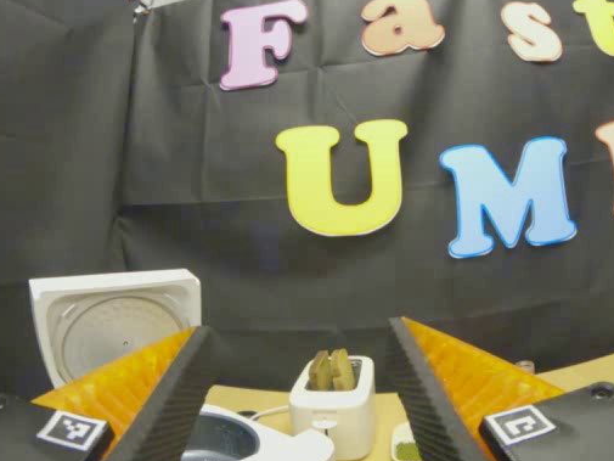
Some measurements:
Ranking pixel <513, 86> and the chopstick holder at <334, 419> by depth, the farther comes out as pixel <513, 86>.
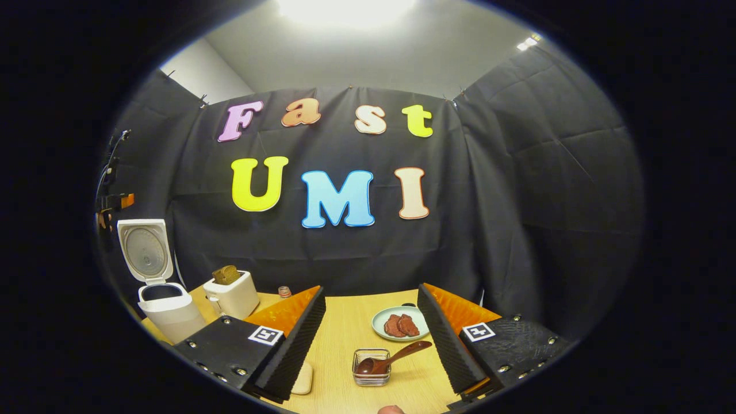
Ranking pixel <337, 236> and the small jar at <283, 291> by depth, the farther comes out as pixel <337, 236>.
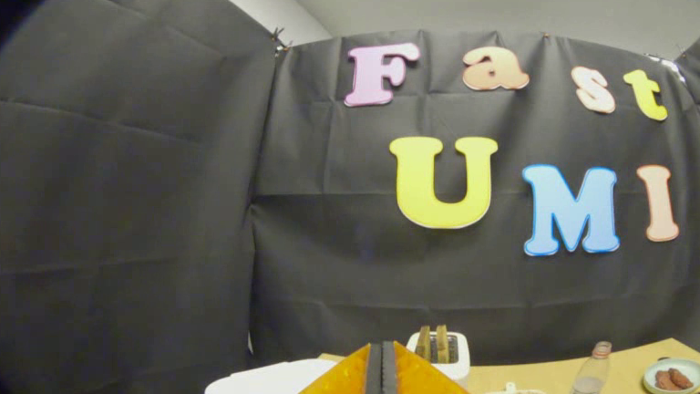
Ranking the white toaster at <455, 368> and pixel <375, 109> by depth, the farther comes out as pixel <375, 109>.
